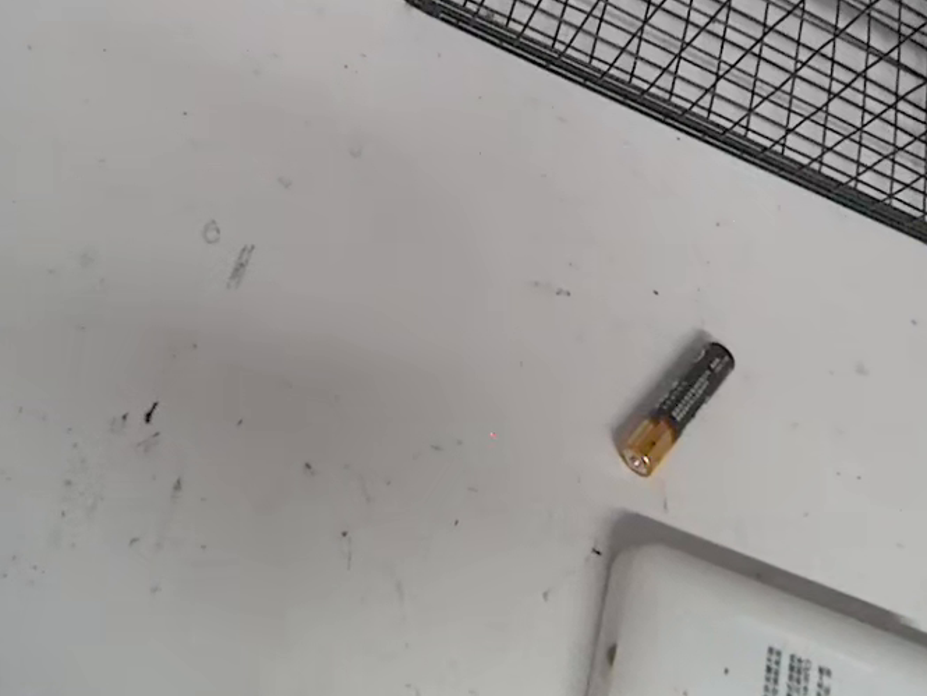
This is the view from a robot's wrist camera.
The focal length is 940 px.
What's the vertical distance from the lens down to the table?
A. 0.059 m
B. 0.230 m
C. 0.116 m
B. 0.230 m
